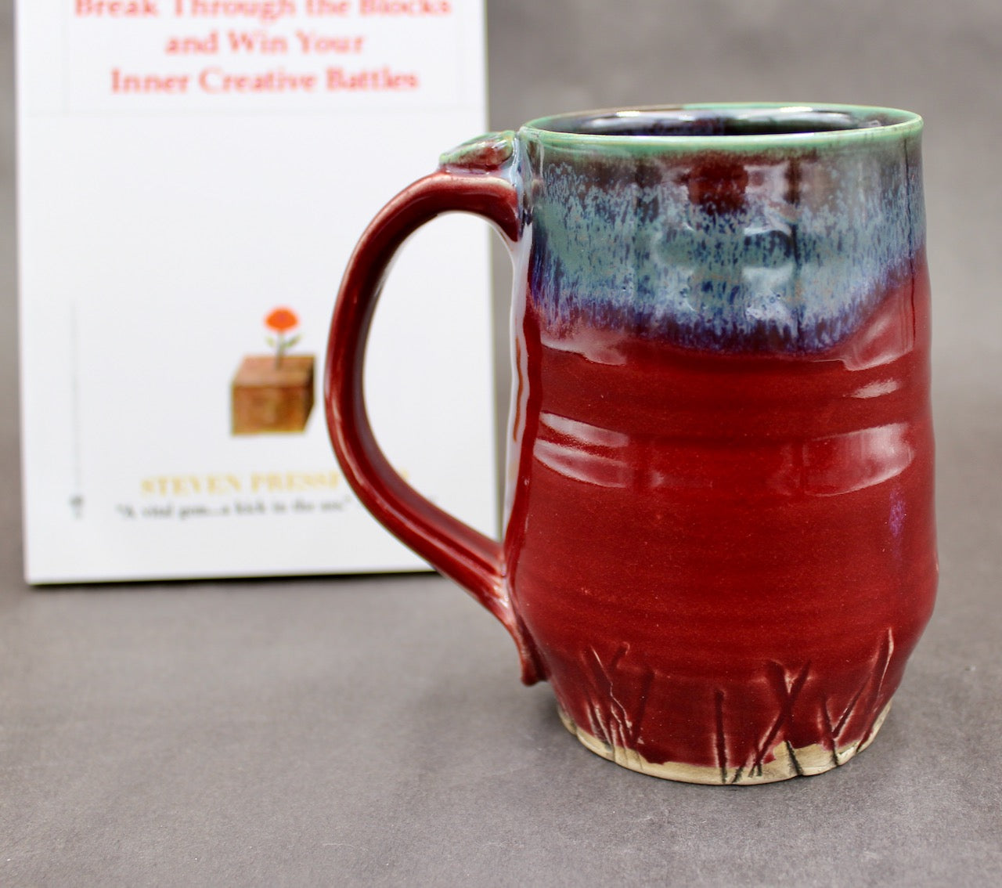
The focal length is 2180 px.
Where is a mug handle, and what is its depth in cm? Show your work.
Location: (344, 373)
Edges: (419, 181), (528, 681)
Size in the image = √((528 − 419)² + (681 − 181)²) = 512 px
Physical size ≈ 10.7 cm
Distance = focal length × physical size ÷ size in the image = 2180 × 10.7 ÷ 512 = 45.6 cm
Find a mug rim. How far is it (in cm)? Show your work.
Location: (726, 111)
Edges: (522, 129), (922, 120)
Size in the image = √((922 − 522)² + (129 − 120)²) = 400 px
Physical size ≈ 8.2 cm
Distance = focal length × physical size ÷ size in the image = 2180 × 8.2 ÷ 400 = 44.7 cm
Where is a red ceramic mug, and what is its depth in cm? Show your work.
Location: (691, 425)
Edges: (657, 110), (737, 781)
Size in the image = √((737 − 657)² + (781 − 110)²) = 676 px
Physical size ≈ 13.0 cm
Distance = focal length × physical size ÷ size in the image = 2180 × 13.0 ÷ 676 = 41.9 cm
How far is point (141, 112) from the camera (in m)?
0.56
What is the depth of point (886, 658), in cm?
43.4
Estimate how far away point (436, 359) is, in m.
0.57
